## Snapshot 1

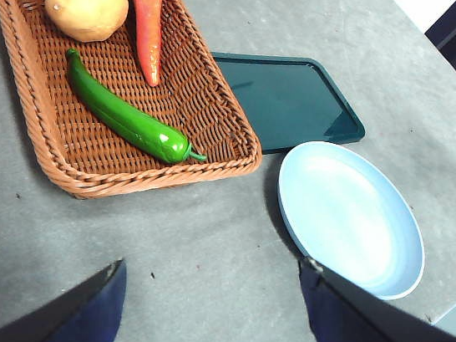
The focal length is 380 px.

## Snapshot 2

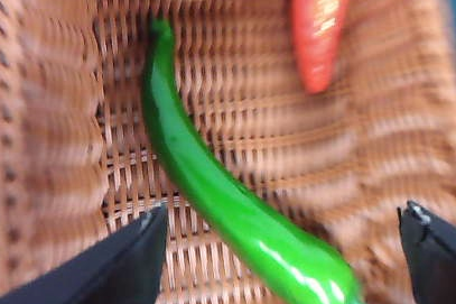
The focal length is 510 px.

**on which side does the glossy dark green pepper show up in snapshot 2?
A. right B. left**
A

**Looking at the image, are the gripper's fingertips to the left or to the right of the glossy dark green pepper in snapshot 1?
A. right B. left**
A

